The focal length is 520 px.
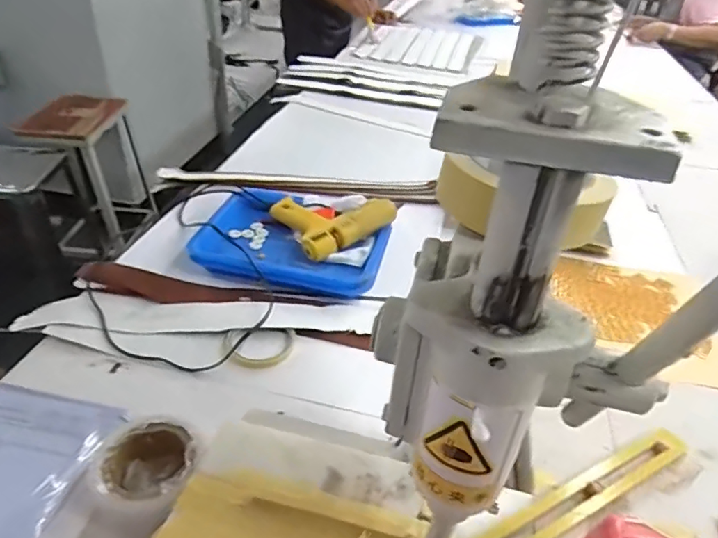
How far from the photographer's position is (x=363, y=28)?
1824mm

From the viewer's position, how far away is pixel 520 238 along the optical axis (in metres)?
0.211

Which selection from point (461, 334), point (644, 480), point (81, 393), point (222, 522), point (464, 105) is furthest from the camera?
point (81, 393)

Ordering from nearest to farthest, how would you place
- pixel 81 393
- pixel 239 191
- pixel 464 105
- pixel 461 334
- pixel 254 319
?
pixel 464 105, pixel 461 334, pixel 81 393, pixel 254 319, pixel 239 191

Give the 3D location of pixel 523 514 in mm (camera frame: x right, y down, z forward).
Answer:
(140, 209, 442)

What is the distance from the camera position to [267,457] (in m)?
0.479

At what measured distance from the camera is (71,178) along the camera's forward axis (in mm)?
1553

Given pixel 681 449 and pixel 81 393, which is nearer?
pixel 681 449

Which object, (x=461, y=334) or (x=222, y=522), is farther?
(x=222, y=522)

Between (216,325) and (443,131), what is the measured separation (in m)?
0.540

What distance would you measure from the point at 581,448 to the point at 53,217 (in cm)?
167.9

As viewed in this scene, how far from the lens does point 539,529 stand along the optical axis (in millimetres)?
436

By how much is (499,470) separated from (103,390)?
0.488 metres

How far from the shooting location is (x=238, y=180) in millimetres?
947

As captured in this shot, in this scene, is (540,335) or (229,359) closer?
(540,335)

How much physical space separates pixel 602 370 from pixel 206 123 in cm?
223.7

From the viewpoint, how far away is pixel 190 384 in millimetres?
614

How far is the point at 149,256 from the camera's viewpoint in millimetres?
811

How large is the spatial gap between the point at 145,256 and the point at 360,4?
1377 mm

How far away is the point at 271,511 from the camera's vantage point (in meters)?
0.439

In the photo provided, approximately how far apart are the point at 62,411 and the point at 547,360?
1.755 ft

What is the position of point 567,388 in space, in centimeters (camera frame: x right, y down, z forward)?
(11.9, 6.8, 29.6)

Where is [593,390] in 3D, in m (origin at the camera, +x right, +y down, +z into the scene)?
(0.135, 0.070, 0.299)
